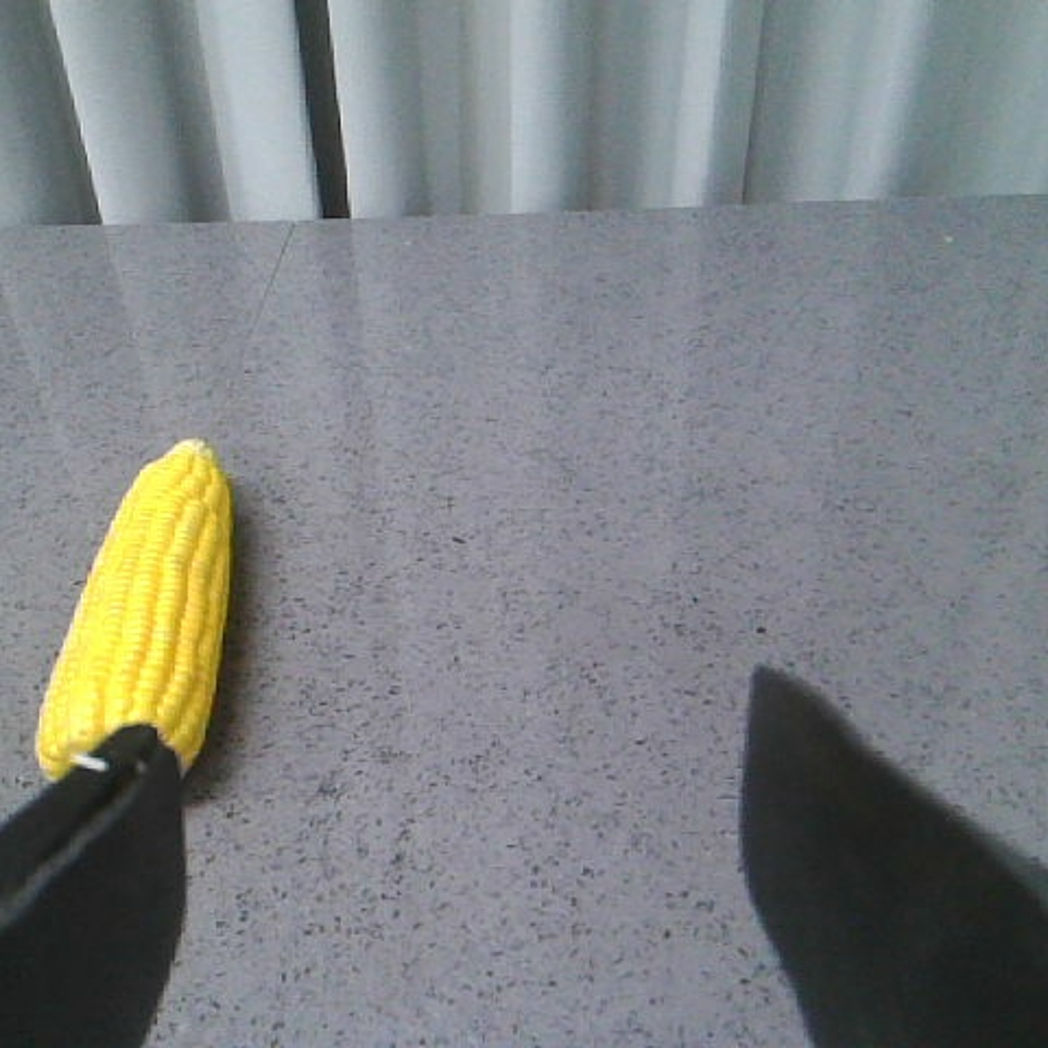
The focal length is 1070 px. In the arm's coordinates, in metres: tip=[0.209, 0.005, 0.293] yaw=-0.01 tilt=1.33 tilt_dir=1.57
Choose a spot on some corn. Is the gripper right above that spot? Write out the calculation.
Corn: pixel (140, 653)
Where the gripper would land: below the picture
Gap right in the picture ≈ -0.110 m
Gap up in the picture ≈ 0.172 m
Picture right, in the arm's axes = (cos(yaw), sin(yaw)) = (cos(-0.01), sin(-0.01)) = (1.000, -0.010)
Picture up, in the arm's axes = (-sin(yaw), cos(yaw)) = (0.010, 1.000)
Move = gap right × picture right + gap up × picture up = -0.110 × (1.000, -0.010) + 0.172 × (0.010, 1.000) = (-0.108, 0.173) m
Target = tip + move = (0.209, 0.005) + (-0.108, 0.173) = (0.101, 0.178) m
Distance to move = √((-0.108)² + 0.173²) = 0.204 m
Lined up (within 0.02 m)? 0.204 ≥ 0.02, so no
